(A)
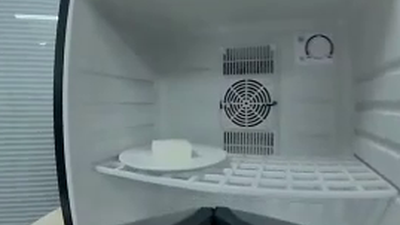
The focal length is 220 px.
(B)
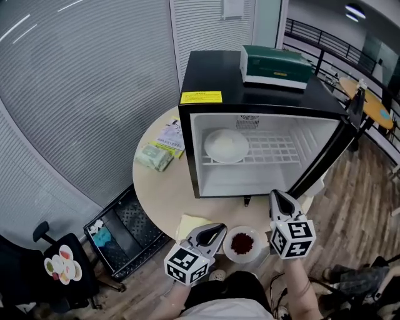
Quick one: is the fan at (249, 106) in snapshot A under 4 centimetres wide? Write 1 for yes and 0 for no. 0
